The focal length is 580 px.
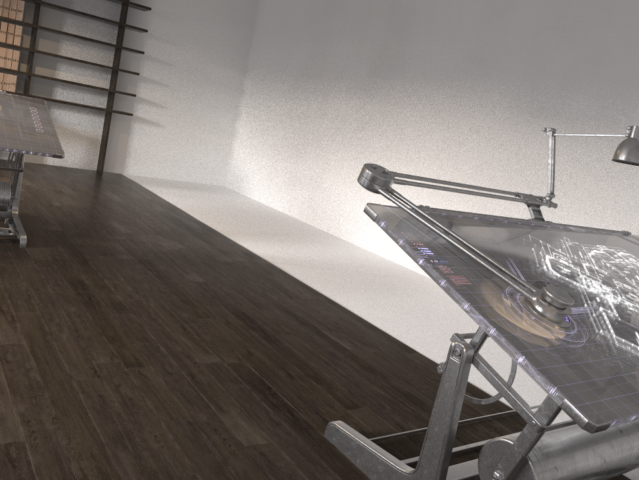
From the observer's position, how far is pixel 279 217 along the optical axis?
689 centimetres

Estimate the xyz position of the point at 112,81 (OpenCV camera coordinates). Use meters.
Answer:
(-2.63, -2.01, 7.27)

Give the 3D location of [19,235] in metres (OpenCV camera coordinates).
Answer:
(-2.01, -0.03, 3.89)

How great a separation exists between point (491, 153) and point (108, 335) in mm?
3439

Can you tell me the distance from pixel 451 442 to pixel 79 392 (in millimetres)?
1331

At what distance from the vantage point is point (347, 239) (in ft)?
20.7

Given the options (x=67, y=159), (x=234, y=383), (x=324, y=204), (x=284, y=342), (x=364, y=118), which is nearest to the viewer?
(x=234, y=383)

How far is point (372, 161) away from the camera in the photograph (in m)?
6.04

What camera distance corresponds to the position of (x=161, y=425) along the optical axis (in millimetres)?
2061

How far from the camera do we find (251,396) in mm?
2404

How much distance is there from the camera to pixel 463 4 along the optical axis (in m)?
5.16

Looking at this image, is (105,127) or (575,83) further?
(105,127)

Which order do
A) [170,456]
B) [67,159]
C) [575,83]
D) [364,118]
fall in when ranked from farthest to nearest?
1. [67,159]
2. [364,118]
3. [575,83]
4. [170,456]

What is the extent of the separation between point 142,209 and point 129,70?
2.70 m

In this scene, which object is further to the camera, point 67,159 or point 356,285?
point 67,159

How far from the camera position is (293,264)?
15.7 feet

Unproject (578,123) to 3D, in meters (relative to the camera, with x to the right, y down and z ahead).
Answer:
(1.90, -0.85, 4.25)

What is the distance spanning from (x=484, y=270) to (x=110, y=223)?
149 inches

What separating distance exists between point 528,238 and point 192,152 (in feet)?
22.0

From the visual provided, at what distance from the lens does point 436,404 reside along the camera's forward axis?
180cm

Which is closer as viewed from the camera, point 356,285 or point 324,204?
point 356,285

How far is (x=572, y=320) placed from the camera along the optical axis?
1.69 m

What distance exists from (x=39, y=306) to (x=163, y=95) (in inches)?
217
